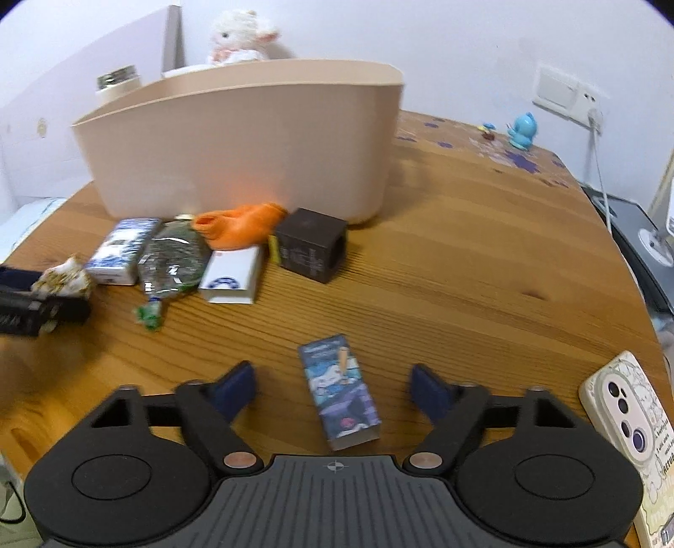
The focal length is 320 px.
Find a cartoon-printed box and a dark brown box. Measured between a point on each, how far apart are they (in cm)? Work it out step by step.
Cartoon-printed box: at (342, 398), depth ≈ 12.5 cm
Dark brown box: at (312, 240), depth ≈ 18.3 cm
Gap across the image ≈ 7.6 cm
Depth gap = 18.3 − 12.5 = 5.8 cm
Straight-line distance = √(gap across the image² + depth gap²) = √(7.6² + 5.8²) = 9.6 cm
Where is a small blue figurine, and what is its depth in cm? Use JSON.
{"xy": [522, 132], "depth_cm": 41.3}
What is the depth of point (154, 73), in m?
0.484
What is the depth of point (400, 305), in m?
0.190
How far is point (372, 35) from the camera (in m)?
0.429
